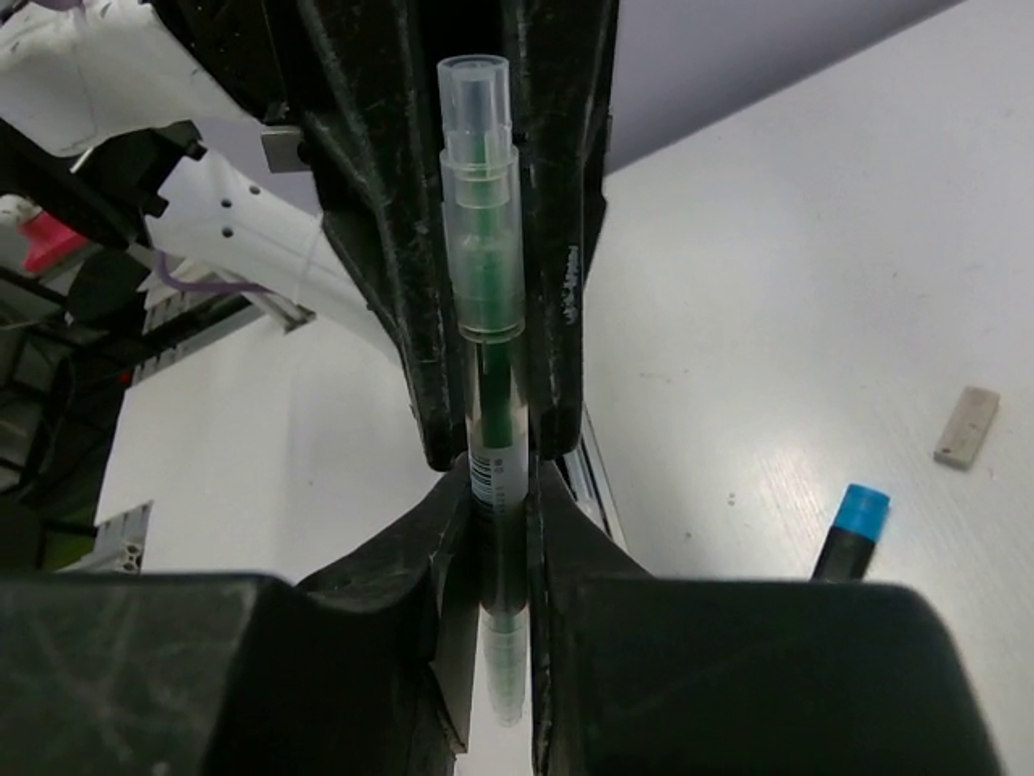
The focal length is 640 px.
1. Guess how far the small beige eraser at pixel <966, 425> is from the lens.
(a) 22.8 cm
(b) 40.7 cm
b
2. depth check: the green pen at pixel <493, 404> vs the blue highlighter at pixel <849, 531>, which is farther
(a) the blue highlighter
(b) the green pen
a
3. How long is the small beige eraser at pixel <966, 425>, as best you can tell?
(a) 3.8 cm
(b) 5.8 cm
b
